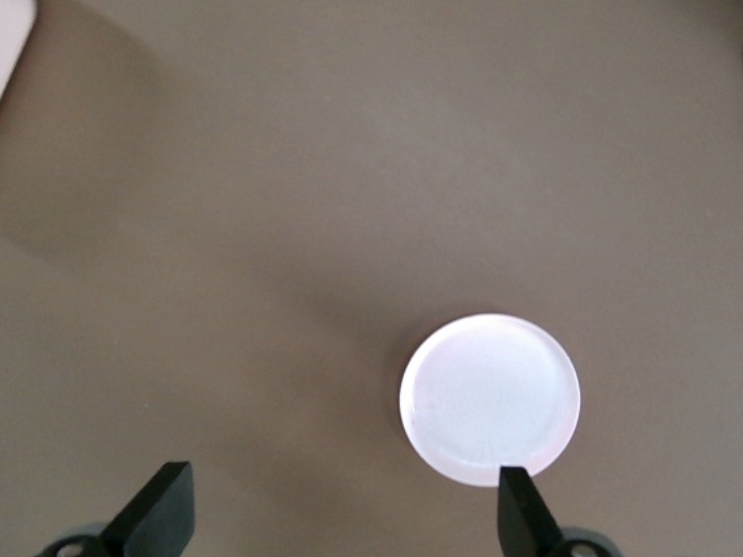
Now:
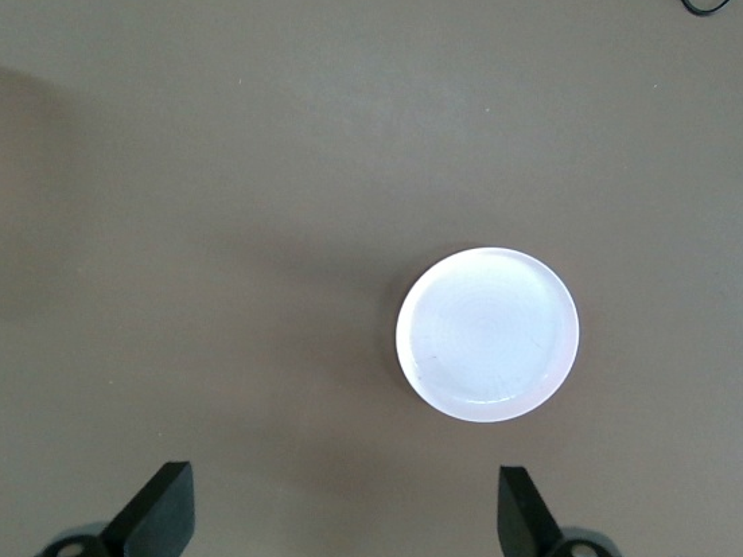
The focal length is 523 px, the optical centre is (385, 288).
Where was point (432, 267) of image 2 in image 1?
[455, 321]
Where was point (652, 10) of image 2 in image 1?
[723, 143]
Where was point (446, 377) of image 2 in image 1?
[438, 429]
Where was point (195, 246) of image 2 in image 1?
[238, 238]
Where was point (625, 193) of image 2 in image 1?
[654, 302]
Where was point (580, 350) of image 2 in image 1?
[574, 438]
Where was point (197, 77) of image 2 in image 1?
[288, 83]
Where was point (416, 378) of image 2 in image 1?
[410, 422]
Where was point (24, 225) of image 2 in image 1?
[83, 172]
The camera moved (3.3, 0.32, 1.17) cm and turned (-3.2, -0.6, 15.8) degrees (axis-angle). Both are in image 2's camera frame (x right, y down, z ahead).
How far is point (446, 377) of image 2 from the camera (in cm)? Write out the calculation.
Match in image 1: (438, 429)
Lens distortion: small
Without the rotation = (438, 429) rotated by (3.2, 0.6, -15.8) degrees = (475, 378)
Shift in x = 475 - 446 = 29 px
Pixels from centre = 475 - 385 = 90 px
Depth = (focal length * move right - pixels from centre * move ahead) / shift = (523 * 3.3 - 90 * 1.17) / 29 = (1725.9 - 105.3) / 29 = 1620.6 / 29 = 55.9 cm
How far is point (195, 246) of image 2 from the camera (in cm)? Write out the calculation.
Match in image 1: (238, 238)
Lens distortion: small
Without the rotation = (238, 238) rotated by (3.2, 0.6, -15.8) degrees = (231, 250)
Shift in x = 231 - 195 = 36 px
Pixels from centre = 231 - 385 = -154 px
Depth = (focal length * move right - pixels from centre * move ahead) / shift = (523 * 3.3 - (-154) * 1.17) / 36 = (1725.9 - (-180.18)) / 36 = 1906.08 / 36 = 52.9 cm
